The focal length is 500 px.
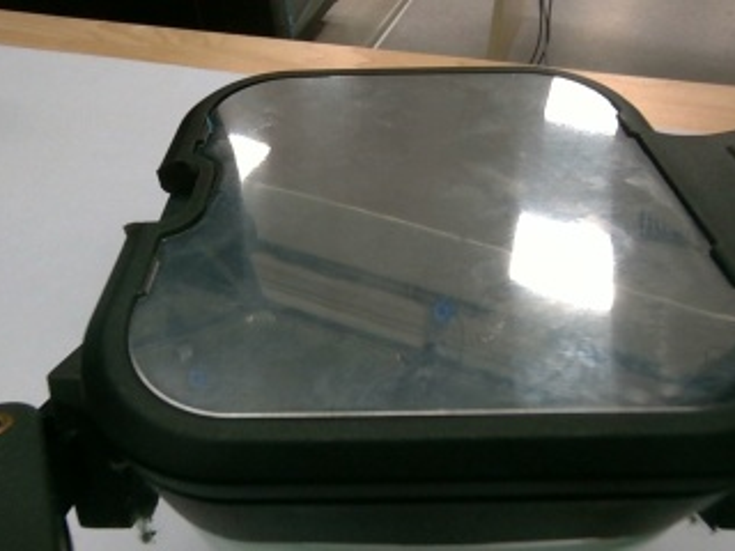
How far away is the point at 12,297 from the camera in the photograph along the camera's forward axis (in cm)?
21.0

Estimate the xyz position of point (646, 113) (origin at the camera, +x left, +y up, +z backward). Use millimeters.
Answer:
(-162, 94, -291)

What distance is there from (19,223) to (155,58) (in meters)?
0.207

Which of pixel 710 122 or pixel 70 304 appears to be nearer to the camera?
pixel 70 304

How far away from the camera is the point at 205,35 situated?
15.97 inches

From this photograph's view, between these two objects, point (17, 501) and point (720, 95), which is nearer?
point (17, 501)

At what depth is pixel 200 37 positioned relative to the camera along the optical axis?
15.92 inches

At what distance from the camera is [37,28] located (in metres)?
0.432

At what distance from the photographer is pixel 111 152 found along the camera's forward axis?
0.273 metres

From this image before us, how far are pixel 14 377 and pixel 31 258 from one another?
65 mm

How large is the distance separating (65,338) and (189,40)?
0.994 feet

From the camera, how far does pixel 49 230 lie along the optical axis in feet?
0.771

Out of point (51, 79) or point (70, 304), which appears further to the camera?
point (51, 79)

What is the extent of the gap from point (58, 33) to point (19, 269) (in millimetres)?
311

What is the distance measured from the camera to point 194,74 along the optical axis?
0.325m

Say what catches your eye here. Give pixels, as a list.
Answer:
- shiny mirror-like lid (451, 242)

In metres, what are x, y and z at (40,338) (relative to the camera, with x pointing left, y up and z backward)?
(0.130, -0.025, -0.195)

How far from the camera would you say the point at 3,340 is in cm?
19.5
